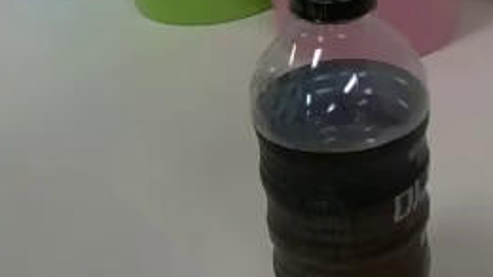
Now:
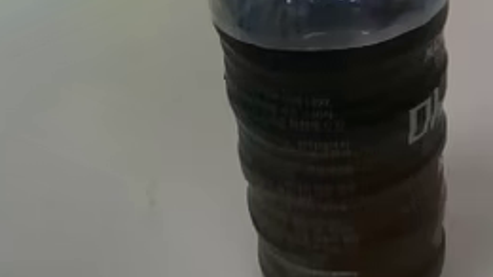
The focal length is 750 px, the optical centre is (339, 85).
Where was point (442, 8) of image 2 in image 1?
[424, 119]
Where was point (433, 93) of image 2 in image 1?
[414, 184]
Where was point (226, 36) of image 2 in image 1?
[261, 137]
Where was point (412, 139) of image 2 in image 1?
[397, 219]
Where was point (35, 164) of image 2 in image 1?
[102, 218]
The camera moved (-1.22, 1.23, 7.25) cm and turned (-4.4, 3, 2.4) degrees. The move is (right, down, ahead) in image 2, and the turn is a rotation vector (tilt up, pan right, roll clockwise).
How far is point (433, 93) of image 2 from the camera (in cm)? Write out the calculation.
In image 1: (414, 184)
Lens distortion: small
With the camera's turn undone = (414, 184) rotated by (4.4, -3, -2.4) degrees = (377, 123)
Parallax in x = 377 - 433 = -56 px
Pixels from centre = 377 - 339 = 38 px
Depth = (focal length * move right - pixels from centre * move ahead) / parallax = (750 * (-1.22) - 38 * 7.25) / (-56) = (-915 - 275.5) / (-56) = -1190.5 / (-56) = 21.3 cm
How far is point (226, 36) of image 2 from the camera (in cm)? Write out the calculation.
In image 1: (261, 137)
Lens distortion: small
With the camera's turn undone = (261, 137) rotated by (4.4, -3, -2.4) degrees = (222, 84)
Parallax in y = 84 - 36 = 48 px
Pixels from centre = 84 - 85 = -1 px
Depth = (focal length * move down - pixels from centre * move ahead) / parallax = (750 * 1.23 - (-1) * 7.25) / 48 = (922.5 - (-7.25)) / 48 = 929.75 / 48 = 19.4 cm
